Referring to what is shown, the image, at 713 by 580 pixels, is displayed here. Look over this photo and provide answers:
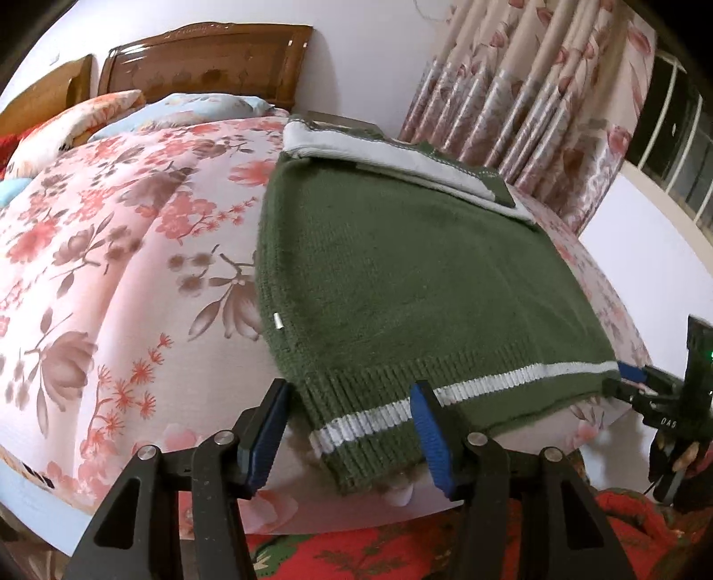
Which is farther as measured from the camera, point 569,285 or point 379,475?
point 569,285

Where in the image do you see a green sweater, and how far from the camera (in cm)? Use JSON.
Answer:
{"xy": [401, 268], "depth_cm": 19.8}

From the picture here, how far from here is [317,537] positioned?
89 millimetres

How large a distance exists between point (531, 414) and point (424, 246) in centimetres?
16.0

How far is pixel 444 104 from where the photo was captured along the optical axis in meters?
1.001

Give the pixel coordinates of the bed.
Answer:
(112, 268)

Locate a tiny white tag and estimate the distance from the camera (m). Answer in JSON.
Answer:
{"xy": [277, 320], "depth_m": 0.142}

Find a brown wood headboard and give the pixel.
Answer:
(210,63)

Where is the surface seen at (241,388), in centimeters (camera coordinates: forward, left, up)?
(12.2, 5.3, -3.7)

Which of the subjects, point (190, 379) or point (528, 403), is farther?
point (528, 403)

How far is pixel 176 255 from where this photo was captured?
0.518 ft

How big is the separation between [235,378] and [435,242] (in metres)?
0.196

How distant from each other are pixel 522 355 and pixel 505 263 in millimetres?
119

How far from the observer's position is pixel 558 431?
15.1 cm

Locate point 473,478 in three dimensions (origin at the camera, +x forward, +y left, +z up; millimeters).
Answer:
(59, -33, -45)

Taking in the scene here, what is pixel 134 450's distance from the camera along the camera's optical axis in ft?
0.277

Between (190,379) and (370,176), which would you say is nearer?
(190,379)

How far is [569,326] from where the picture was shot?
0.715 feet

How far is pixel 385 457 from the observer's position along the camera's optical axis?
114 millimetres

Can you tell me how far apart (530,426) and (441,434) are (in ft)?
0.419

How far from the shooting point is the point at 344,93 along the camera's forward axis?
1.340m
